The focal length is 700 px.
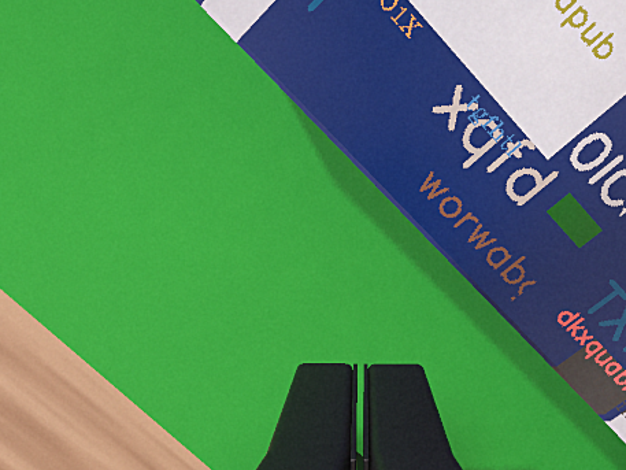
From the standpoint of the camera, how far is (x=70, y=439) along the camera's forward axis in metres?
0.180

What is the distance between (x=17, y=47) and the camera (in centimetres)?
14.6

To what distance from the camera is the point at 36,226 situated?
0.160 metres

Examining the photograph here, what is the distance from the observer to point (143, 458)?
18.0 centimetres

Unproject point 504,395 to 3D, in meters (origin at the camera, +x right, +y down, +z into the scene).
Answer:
(0.046, 0.038, 0.162)

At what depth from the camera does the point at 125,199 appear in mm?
155

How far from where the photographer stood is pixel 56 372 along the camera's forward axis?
0.569 feet

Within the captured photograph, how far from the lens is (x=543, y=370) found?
159 mm

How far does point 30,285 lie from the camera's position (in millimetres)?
165

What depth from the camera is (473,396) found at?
0.163m

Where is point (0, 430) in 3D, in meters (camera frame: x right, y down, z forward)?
(-0.079, 0.050, 0.182)
